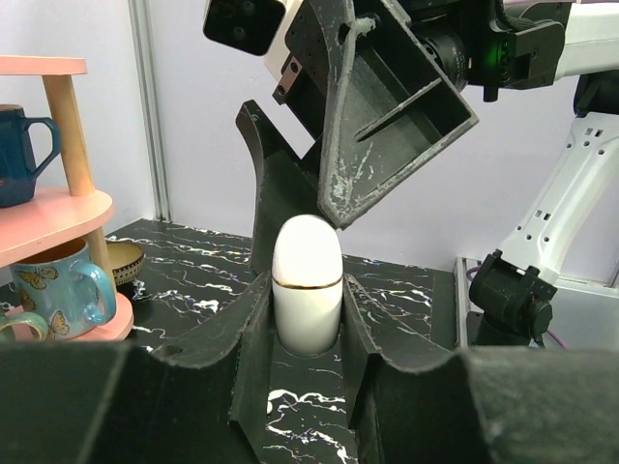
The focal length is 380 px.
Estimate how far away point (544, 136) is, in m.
0.68
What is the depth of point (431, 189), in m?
0.77
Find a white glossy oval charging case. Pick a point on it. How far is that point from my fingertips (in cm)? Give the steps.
Where the fingertips would meet: at (306, 284), depth ≈ 14.9 cm
White glossy oval charging case: at (308, 270), depth ≈ 11.8 cm
Ahead = object depth − fingertip depth = 11.8 − 14.9 = -3.1 cm
Right of the fingertips ≈ 0.1 cm
Down from the fingertips ≈ -0.9 cm
Straight-line distance = √(ahead² + right² + down²) = √((-3.1)² + 0.1² + (-0.9)²) = 3.2 cm
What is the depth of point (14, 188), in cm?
44.2
